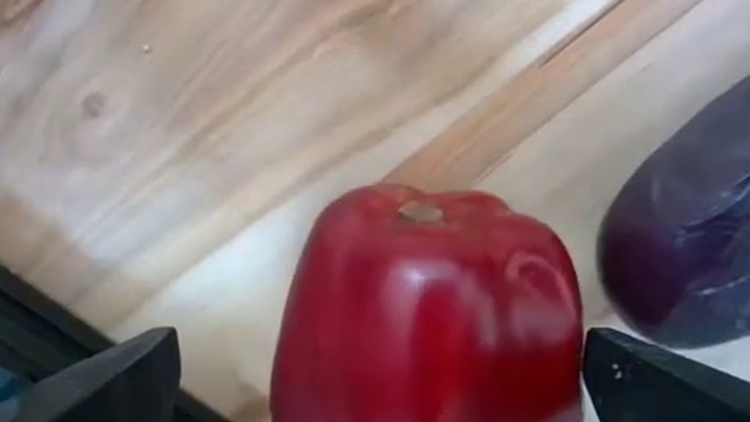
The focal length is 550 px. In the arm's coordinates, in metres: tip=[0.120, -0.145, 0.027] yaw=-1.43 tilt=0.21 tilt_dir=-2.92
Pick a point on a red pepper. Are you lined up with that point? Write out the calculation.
Red pepper: pixel (428, 358)
Where the gripper would land: (388, 356)
Offset right in the picture ≈ 0.006 m
Offset up in the picture ≈ 0.006 m
Picture right, in the arm's axes = (cos(yaw), sin(yaw)) = (cos(-1.43), sin(-1.43)) = (0.140, -0.990)
Picture up, in the arm's axes = (-sin(yaw), cos(yaw)) = (0.990, 0.140)
Move = offset right × picture right + offset up × picture up = 0.006 × (0.140, -0.990) + 0.006 × (0.990, 0.140) = (0.007, -0.005) m
New position = tip + move = (0.120, -0.145) + (0.007, -0.005) = (0.127, -0.150) m
Distance to move = √(0.007² + (-0.005)²) = 0.009 m
Lined up (within 0.02 m)? 0.009 < 0.02, so yes
